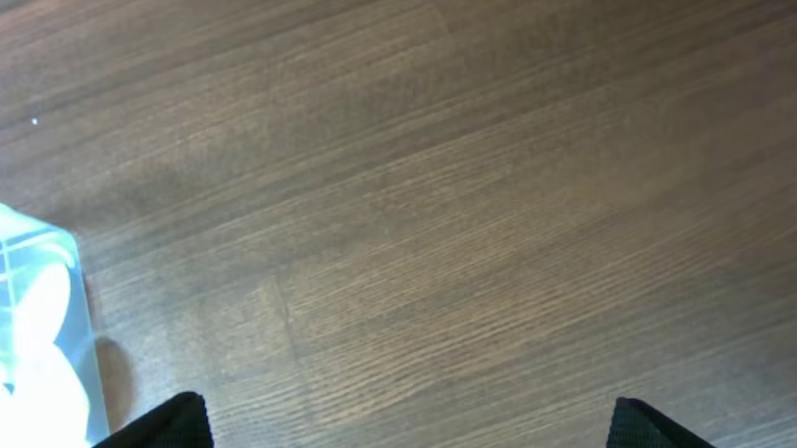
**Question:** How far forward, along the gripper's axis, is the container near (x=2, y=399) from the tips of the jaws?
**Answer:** 0.170 m

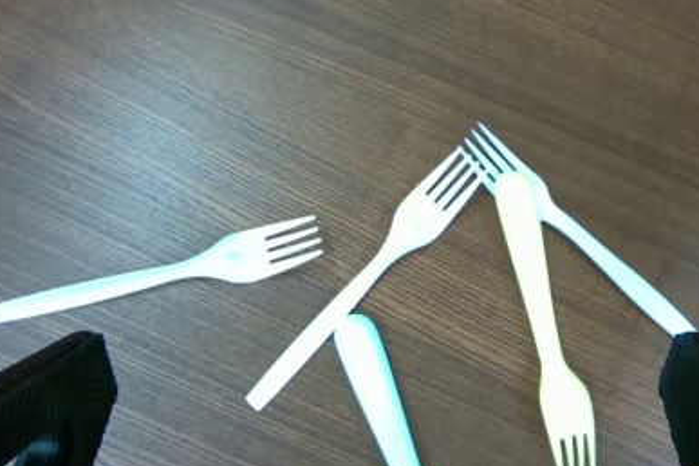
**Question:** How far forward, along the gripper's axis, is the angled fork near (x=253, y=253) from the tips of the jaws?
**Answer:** 0.183 m

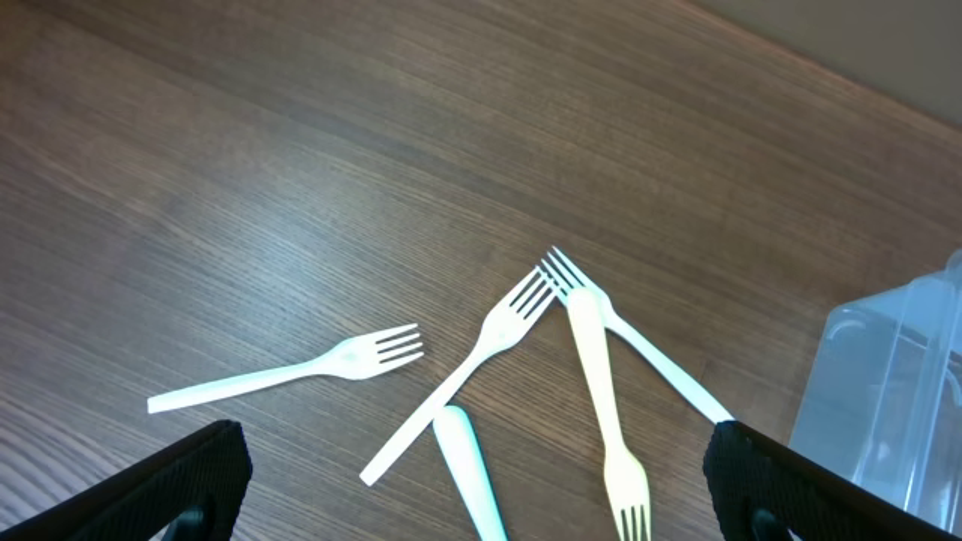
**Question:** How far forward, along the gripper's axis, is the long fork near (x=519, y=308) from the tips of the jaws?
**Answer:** 0.213 m

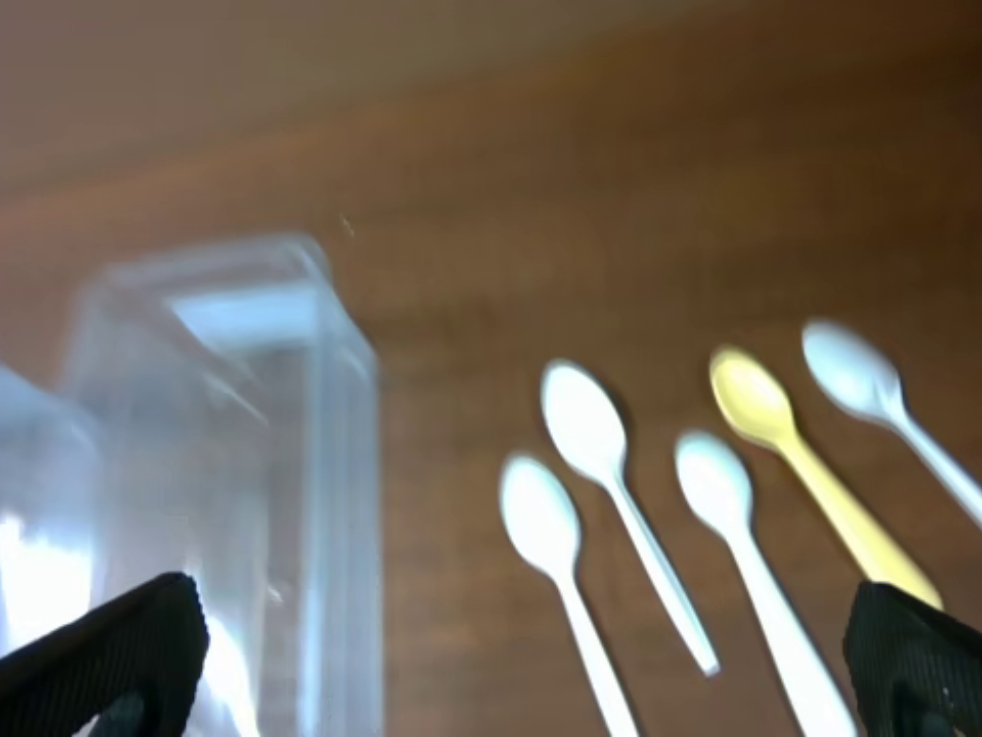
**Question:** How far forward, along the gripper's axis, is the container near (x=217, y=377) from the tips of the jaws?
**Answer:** 0.299 m

